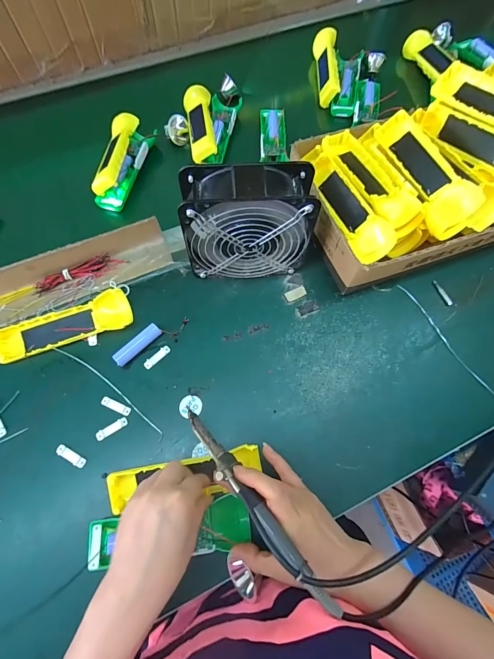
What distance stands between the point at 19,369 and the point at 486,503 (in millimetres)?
660

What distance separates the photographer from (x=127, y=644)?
0.23 metres

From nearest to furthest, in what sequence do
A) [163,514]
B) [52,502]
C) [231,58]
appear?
[163,514] → [52,502] → [231,58]

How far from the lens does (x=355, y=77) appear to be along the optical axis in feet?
2.01

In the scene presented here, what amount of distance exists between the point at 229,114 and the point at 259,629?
68.4 cm

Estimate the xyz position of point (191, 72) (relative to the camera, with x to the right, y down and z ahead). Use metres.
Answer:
(-0.127, -0.586, 0.727)

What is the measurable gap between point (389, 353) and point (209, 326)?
24.3cm

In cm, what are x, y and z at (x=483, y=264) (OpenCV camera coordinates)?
(35.3, -9.7, 47.7)

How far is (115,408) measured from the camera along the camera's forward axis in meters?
0.39

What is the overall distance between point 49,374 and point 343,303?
1.304ft

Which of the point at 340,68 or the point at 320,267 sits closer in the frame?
the point at 320,267

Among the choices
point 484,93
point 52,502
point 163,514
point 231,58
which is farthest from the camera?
point 231,58

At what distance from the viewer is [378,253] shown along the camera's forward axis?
38.5 centimetres

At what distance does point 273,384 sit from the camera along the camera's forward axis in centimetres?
40.5

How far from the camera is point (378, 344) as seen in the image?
42.9cm

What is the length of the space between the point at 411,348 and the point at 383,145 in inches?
11.02

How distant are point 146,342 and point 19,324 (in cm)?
16.3

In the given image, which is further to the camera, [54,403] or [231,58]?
[231,58]

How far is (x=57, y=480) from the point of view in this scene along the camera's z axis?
0.36 m

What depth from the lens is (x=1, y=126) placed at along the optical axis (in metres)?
0.64

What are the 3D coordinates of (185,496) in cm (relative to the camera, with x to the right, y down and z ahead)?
(-5.2, 14.1, 26.8)

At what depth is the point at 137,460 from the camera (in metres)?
0.37

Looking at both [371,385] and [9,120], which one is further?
[9,120]
